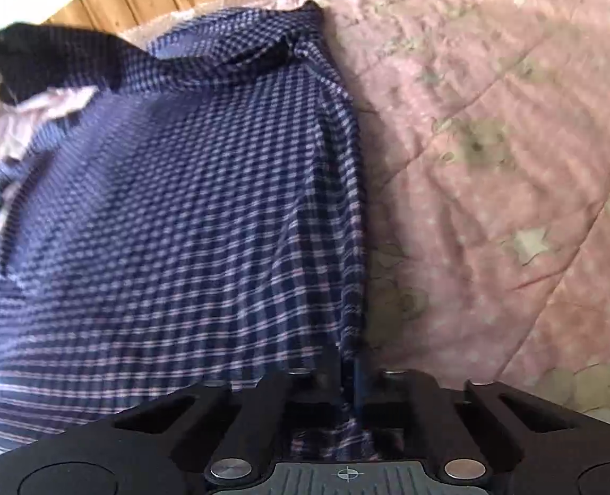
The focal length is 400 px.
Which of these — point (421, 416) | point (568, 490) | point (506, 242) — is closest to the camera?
point (568, 490)

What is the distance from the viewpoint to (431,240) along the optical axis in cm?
17.5

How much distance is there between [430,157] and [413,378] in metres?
0.155

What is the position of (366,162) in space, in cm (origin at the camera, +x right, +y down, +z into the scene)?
(3.5, -5.0, 22.8)

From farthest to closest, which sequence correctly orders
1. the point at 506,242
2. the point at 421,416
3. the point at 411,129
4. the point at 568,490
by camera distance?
the point at 411,129 → the point at 506,242 → the point at 421,416 → the point at 568,490

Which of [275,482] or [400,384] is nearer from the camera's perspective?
[275,482]

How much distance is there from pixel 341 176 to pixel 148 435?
0.180m

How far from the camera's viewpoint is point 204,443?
0.071 meters

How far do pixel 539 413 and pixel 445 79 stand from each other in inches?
10.60

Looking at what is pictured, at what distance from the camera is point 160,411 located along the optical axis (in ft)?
0.255

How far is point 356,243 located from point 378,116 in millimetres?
128

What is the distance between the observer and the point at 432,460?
5.7 cm

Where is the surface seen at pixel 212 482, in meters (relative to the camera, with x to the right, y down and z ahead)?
(-0.016, 0.037, 0.054)

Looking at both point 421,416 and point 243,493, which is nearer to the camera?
point 243,493

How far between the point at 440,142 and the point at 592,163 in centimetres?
9.2

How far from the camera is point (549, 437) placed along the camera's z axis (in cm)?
5.6

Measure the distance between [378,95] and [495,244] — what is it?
0.167 m

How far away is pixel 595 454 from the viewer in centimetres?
4.8

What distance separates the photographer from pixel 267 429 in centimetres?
7.0

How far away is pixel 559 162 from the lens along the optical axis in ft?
0.596

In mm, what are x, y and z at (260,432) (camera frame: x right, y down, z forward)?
(-9, 35, 68)

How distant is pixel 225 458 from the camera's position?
0.198 feet

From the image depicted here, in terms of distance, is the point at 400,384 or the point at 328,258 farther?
the point at 328,258
